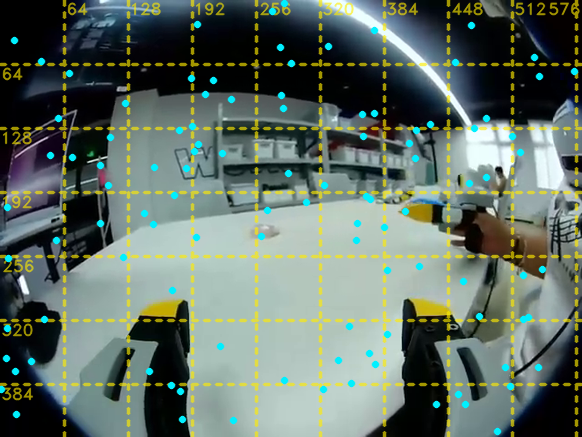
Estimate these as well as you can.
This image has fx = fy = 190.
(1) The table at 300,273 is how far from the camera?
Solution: Roughly 0.9 ft from the viewpoint.
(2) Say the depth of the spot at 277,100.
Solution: Estimated at 10.1 ft.
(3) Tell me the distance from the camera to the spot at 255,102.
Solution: About 9.5 ft from the camera.
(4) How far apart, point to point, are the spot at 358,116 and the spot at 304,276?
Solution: roughly 15.3 ft
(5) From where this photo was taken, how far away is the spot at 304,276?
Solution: 0.9 ft from the camera.
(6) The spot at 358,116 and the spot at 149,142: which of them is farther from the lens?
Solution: I think the spot at 358,116.
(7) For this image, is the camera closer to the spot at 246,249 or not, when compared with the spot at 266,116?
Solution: yes
